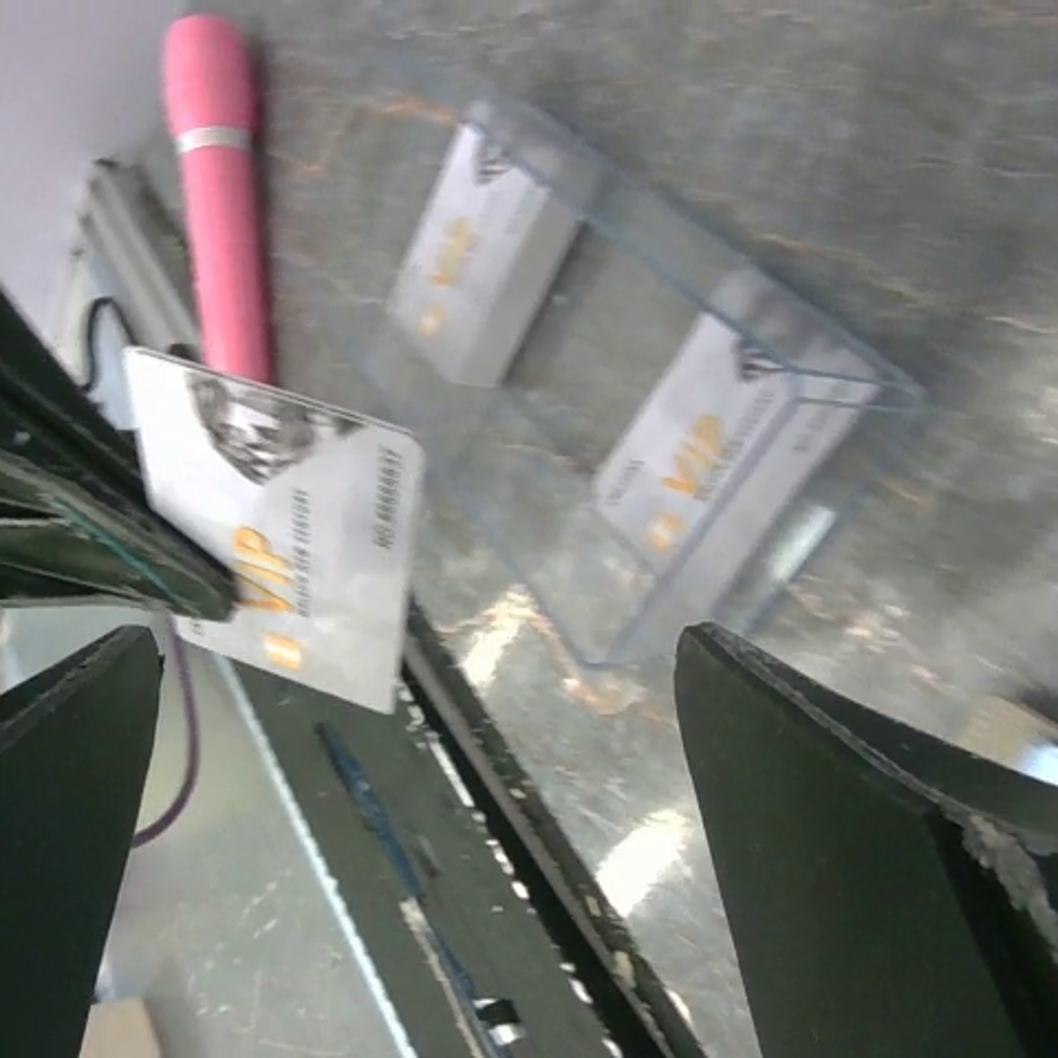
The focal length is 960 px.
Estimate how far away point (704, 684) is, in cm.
13.5
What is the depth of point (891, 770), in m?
0.088
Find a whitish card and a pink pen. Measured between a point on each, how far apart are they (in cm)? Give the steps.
Whitish card: at (481, 254), depth ≈ 33.6 cm
Pink pen: at (221, 188), depth ≈ 49.4 cm
Difference in the image plane ≈ 15.0 cm
Depth difference = 49.4 − 33.6 = 15.8 cm
Straight-line distance = √(difference in the image plane² + depth difference²) = √(15.0² + 15.8²) = 21.8 cm
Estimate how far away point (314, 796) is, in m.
0.474
